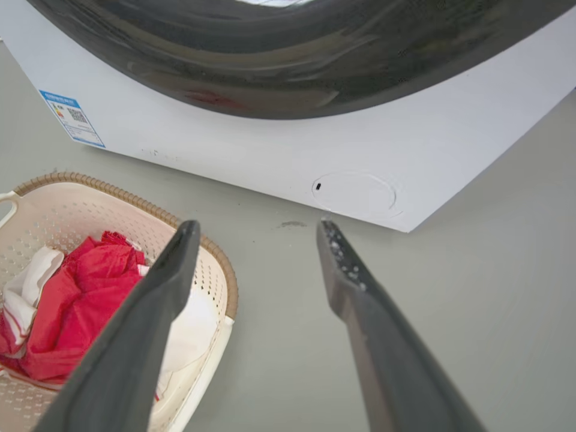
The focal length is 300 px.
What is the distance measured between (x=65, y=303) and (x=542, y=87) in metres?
0.523

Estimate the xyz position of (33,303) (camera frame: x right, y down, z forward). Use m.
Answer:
(-0.325, 0.113, 0.335)

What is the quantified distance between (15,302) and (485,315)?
2.168ft

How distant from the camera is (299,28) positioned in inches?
8.72

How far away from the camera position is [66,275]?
1.125ft

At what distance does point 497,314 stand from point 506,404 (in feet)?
0.406

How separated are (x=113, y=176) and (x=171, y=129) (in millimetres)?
203

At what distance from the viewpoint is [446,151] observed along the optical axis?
33.3cm

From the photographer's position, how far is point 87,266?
369 millimetres

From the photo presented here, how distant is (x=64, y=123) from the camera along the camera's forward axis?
47.3 cm

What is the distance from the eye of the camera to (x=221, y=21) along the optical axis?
0.235 metres

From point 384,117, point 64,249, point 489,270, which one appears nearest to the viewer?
point 384,117

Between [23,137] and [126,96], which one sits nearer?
[126,96]

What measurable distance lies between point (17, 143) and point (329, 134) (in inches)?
25.10

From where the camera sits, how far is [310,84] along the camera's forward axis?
0.793 ft

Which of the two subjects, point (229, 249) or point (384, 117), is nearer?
point (384, 117)

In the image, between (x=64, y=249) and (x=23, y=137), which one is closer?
(x=64, y=249)

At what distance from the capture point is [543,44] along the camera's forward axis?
22.1cm

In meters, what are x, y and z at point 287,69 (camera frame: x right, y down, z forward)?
(-0.001, -0.119, 0.239)

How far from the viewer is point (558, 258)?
0.534 m

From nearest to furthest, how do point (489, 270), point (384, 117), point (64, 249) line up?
point (384, 117)
point (64, 249)
point (489, 270)

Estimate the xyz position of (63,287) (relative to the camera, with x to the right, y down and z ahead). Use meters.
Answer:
(-0.278, 0.089, 0.332)

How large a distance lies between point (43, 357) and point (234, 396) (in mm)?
239
